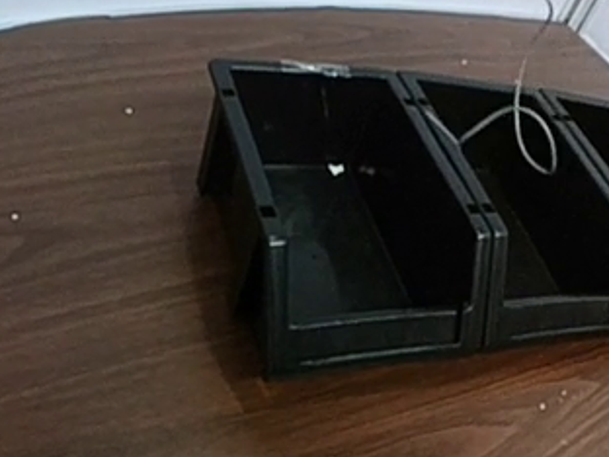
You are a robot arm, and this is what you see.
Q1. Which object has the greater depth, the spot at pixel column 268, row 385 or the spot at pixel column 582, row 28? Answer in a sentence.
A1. The more distant is the spot at pixel column 582, row 28.

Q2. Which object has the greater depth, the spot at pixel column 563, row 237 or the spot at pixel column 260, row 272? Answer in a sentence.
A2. The more distant is the spot at pixel column 563, row 237.

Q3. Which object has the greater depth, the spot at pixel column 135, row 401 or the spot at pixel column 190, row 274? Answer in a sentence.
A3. The more distant is the spot at pixel column 190, row 274.

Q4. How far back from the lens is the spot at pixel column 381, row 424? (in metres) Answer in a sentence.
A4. The camera is 0.324 metres from the spot at pixel column 381, row 424.

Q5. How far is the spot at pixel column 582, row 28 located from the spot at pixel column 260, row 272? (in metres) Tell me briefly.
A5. Around 0.715 metres, point to point.

